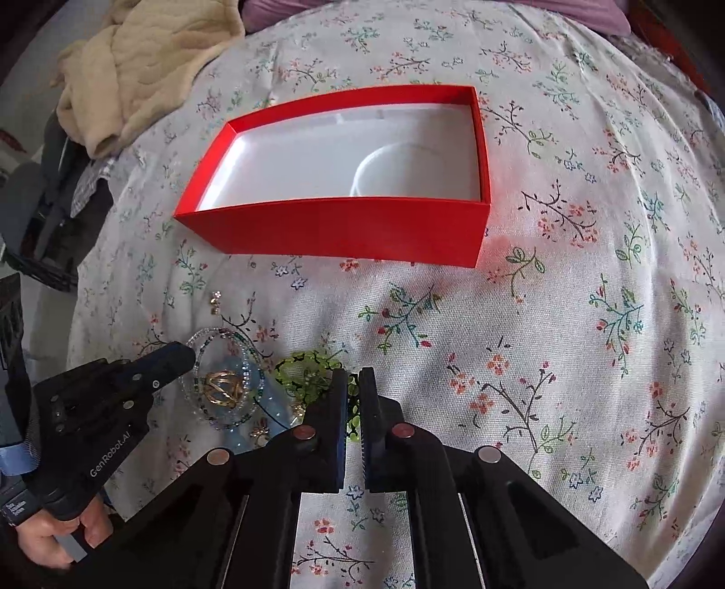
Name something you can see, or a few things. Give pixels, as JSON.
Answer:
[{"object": "green beaded bracelet", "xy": [304, 369]}]

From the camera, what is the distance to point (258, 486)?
54 mm

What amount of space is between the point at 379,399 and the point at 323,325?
68mm

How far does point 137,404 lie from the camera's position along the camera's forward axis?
10.7cm

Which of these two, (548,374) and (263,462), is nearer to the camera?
(263,462)

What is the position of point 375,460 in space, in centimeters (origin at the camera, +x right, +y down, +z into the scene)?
(0.6, 4.4, 7.1)

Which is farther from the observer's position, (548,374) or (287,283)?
(287,283)

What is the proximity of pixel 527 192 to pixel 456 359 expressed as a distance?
0.12m

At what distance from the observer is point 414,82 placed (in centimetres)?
18.9

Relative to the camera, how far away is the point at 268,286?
0.17 metres

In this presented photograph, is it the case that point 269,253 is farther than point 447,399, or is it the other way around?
point 269,253

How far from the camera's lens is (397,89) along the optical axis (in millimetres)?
128

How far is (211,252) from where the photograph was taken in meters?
0.20

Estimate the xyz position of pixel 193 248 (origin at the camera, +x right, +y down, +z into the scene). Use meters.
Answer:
(-0.136, -0.048, 0.203)

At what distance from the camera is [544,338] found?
4.52 inches

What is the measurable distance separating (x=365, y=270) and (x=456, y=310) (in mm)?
56

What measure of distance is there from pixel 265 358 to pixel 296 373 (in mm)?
24

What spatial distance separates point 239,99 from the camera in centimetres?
26.8
